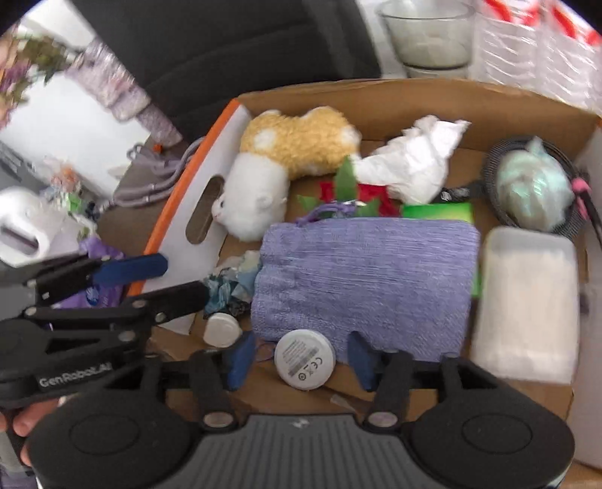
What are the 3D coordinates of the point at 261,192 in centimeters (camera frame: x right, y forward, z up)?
(-3.1, 20.5, 5.9)

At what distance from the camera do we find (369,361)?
0.09m

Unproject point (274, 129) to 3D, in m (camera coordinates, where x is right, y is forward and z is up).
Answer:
(-0.023, 0.207, 0.115)

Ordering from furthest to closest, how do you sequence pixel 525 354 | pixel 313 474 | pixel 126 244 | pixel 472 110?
pixel 126 244
pixel 472 110
pixel 525 354
pixel 313 474

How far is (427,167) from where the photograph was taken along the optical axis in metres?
0.17

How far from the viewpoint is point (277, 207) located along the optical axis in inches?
8.26

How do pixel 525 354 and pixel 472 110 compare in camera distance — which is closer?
pixel 525 354

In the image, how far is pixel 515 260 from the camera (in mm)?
120

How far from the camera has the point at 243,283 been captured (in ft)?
0.66

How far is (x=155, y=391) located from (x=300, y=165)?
0.19 meters

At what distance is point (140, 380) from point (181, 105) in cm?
32.8

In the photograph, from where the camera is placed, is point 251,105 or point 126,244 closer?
point 251,105

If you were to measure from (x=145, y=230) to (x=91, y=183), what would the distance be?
51.95 inches

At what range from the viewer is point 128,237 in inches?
13.87

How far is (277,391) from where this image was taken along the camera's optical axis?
18.9 centimetres

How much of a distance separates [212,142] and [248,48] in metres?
0.09

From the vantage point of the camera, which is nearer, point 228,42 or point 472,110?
point 472,110

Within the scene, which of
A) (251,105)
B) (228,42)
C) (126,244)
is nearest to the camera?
(228,42)

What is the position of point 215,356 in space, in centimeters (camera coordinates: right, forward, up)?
(-3.0, 9.1, -3.0)

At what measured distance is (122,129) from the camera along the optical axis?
0.57 m

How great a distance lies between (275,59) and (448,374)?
0.25m

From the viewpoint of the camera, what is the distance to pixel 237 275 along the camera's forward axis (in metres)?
0.20

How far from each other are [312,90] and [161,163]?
26.0 cm
